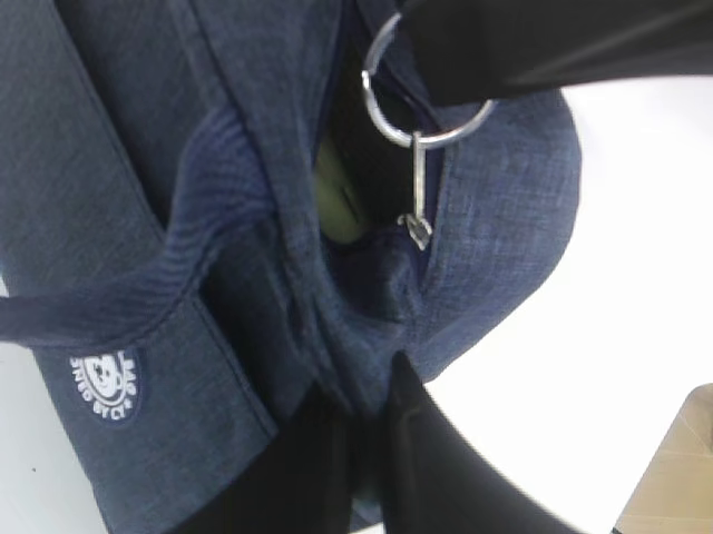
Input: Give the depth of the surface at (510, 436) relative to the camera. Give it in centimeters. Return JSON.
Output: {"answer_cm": 31.2}
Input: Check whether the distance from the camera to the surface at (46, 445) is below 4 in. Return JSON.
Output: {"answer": false}
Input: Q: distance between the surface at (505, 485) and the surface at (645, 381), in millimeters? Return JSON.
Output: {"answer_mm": 345}
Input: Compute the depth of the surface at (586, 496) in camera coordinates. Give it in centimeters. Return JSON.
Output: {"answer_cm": 31.6}
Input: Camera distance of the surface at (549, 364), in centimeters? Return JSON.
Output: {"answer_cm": 34.2}
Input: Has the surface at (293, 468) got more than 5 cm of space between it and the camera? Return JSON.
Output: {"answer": true}
